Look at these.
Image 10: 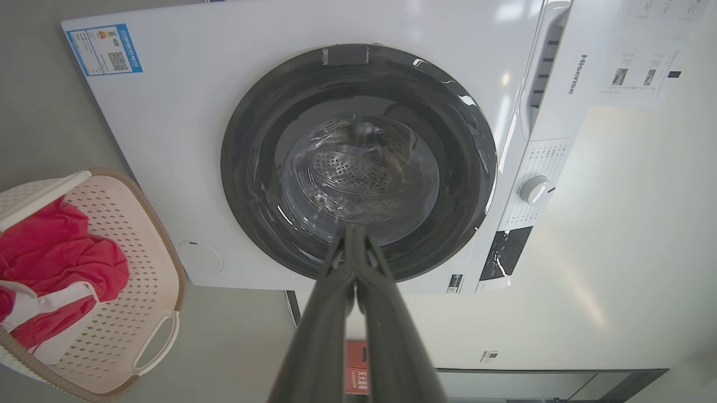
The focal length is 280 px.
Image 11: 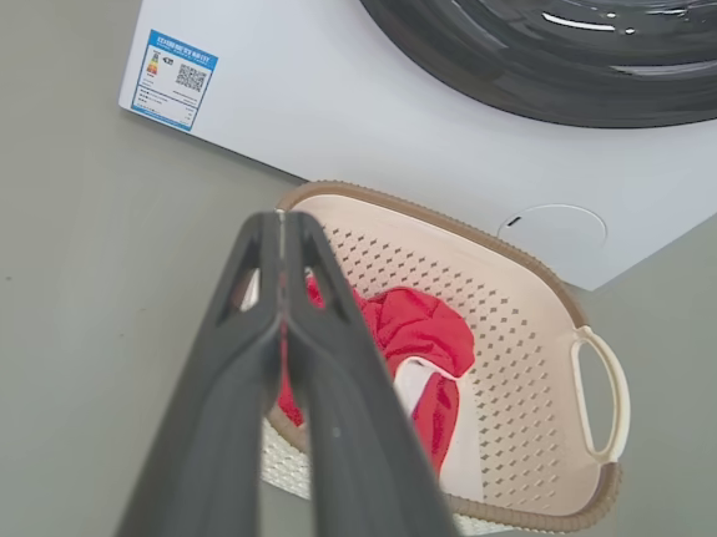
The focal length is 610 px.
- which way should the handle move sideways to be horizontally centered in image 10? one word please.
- Right.
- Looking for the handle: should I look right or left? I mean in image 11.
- Right.
